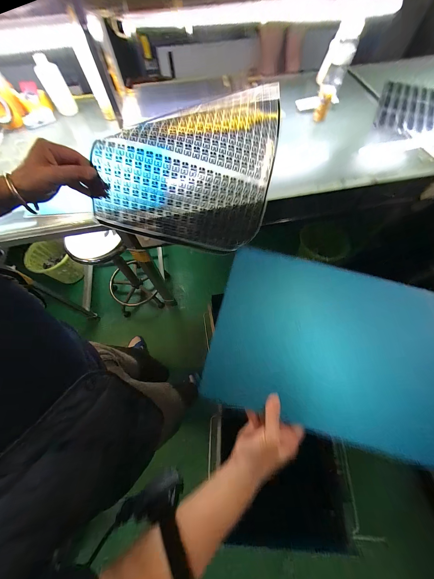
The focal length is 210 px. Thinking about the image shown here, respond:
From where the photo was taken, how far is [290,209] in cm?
74.0

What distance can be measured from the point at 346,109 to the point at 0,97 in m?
1.438

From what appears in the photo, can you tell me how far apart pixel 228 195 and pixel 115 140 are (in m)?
0.208

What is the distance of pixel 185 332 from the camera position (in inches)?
55.66

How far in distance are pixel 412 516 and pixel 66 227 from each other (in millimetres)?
1676

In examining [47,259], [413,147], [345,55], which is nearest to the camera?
[345,55]

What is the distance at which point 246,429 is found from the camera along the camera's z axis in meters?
0.336

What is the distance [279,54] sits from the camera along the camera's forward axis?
4.826 ft

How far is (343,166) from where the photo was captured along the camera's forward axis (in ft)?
3.555

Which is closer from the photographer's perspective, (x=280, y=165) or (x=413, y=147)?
(x=280, y=165)

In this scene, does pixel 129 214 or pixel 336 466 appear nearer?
pixel 129 214

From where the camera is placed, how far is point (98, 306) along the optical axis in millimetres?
1606

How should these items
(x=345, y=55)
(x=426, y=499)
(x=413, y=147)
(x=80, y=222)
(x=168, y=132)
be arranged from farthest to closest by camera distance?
(x=413, y=147) > (x=426, y=499) > (x=345, y=55) > (x=80, y=222) > (x=168, y=132)

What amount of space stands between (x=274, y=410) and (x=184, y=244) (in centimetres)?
33.6

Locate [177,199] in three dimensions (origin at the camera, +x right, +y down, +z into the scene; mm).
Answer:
(-72, -163, 380)

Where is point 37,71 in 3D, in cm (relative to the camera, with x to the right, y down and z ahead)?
(-76.3, -92.8, 88.8)

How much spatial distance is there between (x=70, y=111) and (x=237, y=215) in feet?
3.775

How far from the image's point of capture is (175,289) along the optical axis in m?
1.463

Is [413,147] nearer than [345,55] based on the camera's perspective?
No

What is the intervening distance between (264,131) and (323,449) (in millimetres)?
1078

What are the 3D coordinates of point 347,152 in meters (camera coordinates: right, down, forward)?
(0.641, -0.669, 1.022)

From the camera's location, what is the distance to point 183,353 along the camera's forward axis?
4.572 ft

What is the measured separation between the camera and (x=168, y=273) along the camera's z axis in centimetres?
149.3
